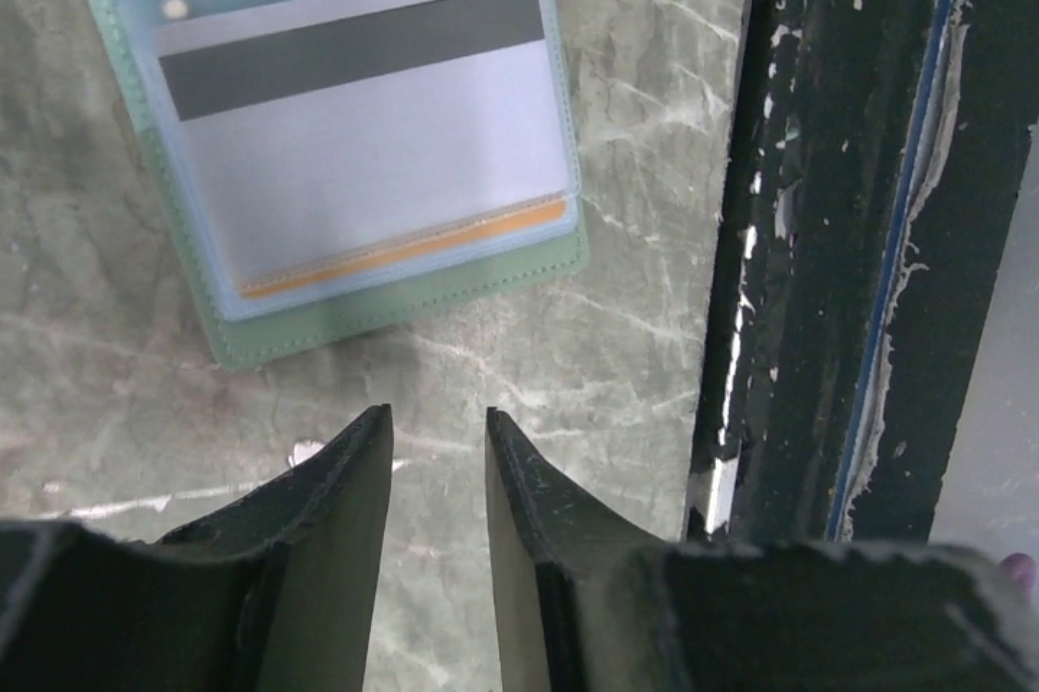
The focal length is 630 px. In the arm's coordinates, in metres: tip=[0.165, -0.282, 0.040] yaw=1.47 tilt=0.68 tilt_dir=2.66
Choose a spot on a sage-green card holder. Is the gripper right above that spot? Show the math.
Sage-green card holder: pixel (360, 208)
Going straight down, the gripper lands at: (410, 383)
Gap right in the image ≈ -0.014 m
Gap up in the image ≈ 0.050 m
Image right, in the arm's axes = (cos(yaw), sin(yaw)) = (cos(1.47), sin(1.47)) = (0.101, 0.995)
Image up, in the arm's axes = (-sin(yaw), cos(yaw)) = (-0.995, 0.101)
Move = gap right × image right + gap up × image up = -0.014 × (0.101, 0.995) + 0.050 × (-0.995, 0.101) = (-0.051, -0.009) m
Target = tip + move = (0.165, -0.282) + (-0.051, -0.009) = (0.114, -0.291) m
Distance to move = √((-0.051)² + (-0.009)²) = 0.052 m
Lined up (within 0.02 m)? 0.052 ≥ 0.02, so no
